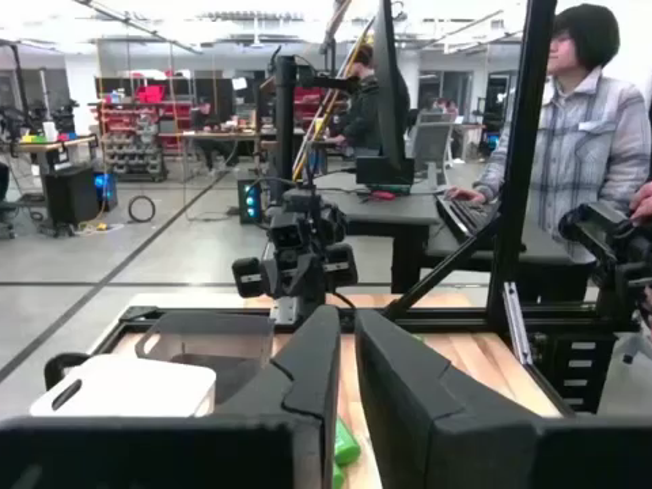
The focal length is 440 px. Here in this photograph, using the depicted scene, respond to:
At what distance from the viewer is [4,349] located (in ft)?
6.199

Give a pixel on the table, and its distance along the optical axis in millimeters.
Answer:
(466, 355), 654 millimeters

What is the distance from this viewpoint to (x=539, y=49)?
589 mm

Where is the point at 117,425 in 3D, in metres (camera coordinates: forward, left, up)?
(0.034, 0.016, -0.014)

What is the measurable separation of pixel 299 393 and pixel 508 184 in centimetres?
69.3

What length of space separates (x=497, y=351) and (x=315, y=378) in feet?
2.180

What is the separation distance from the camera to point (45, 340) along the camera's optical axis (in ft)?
6.469

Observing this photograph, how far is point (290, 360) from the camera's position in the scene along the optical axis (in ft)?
0.249

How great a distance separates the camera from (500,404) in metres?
0.062

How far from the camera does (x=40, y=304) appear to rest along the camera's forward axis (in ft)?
7.338

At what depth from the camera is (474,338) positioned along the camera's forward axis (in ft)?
2.273

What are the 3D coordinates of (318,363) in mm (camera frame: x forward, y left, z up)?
(75, 1, -20)

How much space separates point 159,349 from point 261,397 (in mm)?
639

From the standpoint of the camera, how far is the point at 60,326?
207.8 centimetres

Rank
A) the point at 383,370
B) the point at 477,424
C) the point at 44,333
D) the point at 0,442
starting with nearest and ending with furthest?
the point at 0,442
the point at 477,424
the point at 383,370
the point at 44,333

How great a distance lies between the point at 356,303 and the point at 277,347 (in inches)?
7.17

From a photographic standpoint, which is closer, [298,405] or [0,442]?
[0,442]

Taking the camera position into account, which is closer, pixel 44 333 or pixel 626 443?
pixel 626 443
